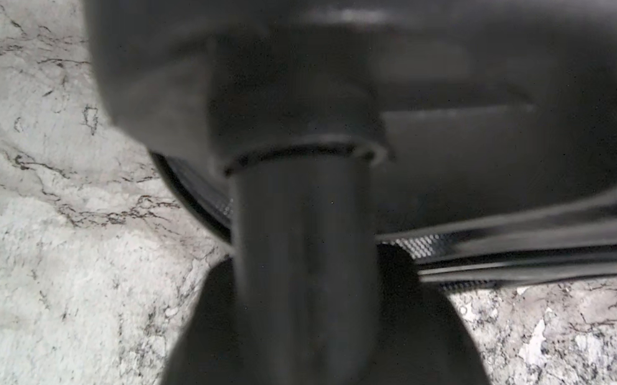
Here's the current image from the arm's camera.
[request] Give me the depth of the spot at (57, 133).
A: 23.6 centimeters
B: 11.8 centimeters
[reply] A
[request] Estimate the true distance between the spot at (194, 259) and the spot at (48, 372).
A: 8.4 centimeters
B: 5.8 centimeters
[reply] A
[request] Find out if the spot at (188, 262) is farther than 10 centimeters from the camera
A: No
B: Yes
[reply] B
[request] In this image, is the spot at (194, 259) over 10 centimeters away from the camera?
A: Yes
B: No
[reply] A
